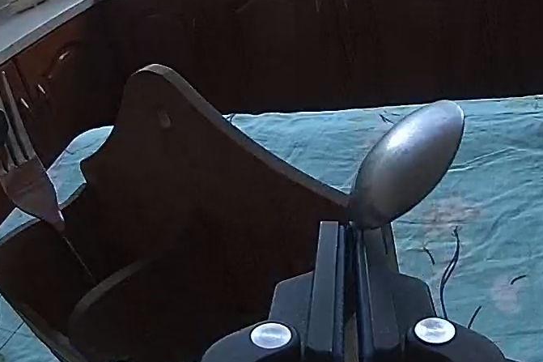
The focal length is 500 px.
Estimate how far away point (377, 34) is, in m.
1.167
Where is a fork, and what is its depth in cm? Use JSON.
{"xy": [23, 178], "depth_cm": 17.6}
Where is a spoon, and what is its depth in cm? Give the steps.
Pixel: (410, 159)
Endpoints: (350, 220), (461, 109)
Span in pixels = sqrt((461 - 350)**2 + (220 - 109)**2) = 157 px
Real span ~ 4.0 cm
Depth = focal length * real span / span in pixels = 500 * 4.0 / 157 = 12.7 cm
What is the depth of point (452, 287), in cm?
26.8
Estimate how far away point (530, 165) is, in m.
0.343
